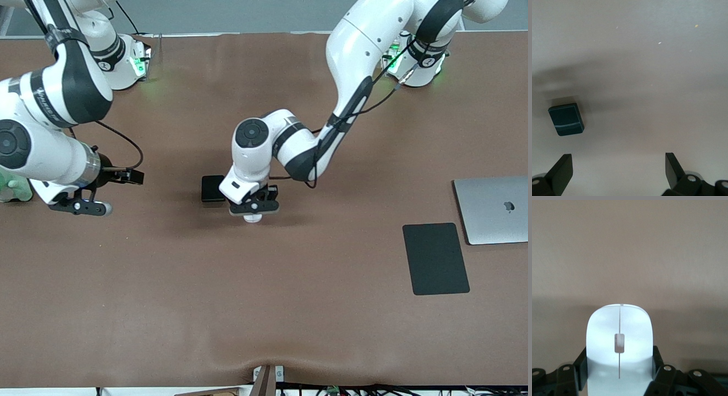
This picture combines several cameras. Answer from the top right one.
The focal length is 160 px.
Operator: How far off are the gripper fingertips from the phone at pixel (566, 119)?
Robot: About 0.281 m
